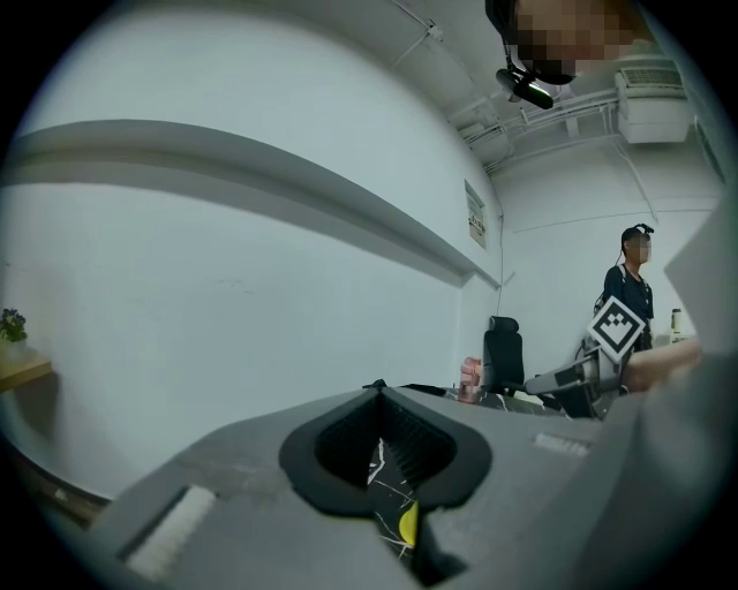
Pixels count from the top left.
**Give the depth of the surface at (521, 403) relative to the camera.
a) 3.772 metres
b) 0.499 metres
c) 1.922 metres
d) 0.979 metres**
b)

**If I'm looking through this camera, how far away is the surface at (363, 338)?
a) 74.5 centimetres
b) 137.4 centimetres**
a)

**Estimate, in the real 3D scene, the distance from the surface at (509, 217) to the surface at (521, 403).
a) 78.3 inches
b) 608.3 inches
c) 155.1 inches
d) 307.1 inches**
a)

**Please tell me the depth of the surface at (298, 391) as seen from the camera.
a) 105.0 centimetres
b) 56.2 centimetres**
b)

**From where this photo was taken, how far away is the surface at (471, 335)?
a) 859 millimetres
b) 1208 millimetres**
b)

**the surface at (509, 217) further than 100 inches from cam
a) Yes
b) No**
b)

